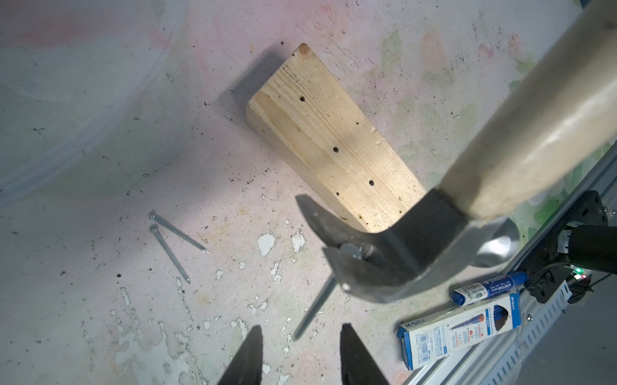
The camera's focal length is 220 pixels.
pixel <114, 43> distance from viewpoint - 7.5 inches
farther-by pixel <387, 114> vs pixel <177, 331> - 2.2 inches
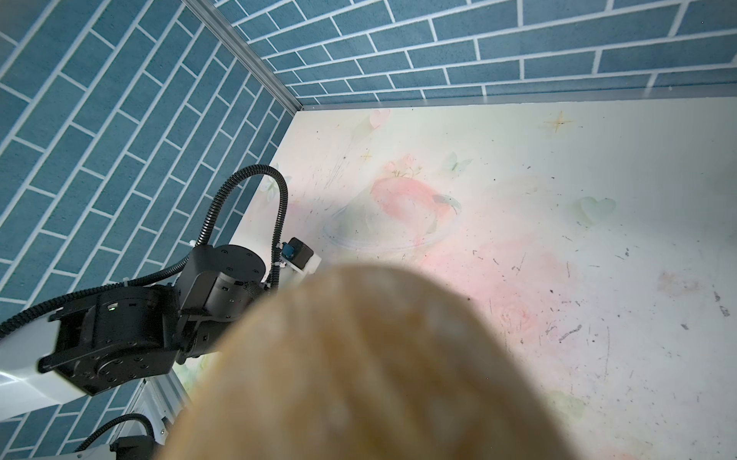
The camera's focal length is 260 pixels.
pixel <435, 61> distance from viewpoint - 18.2 inches
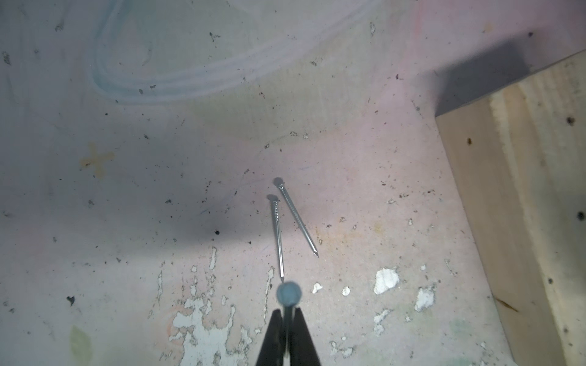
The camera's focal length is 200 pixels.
pixel <348, 93> distance from viewpoint - 5.8 inches
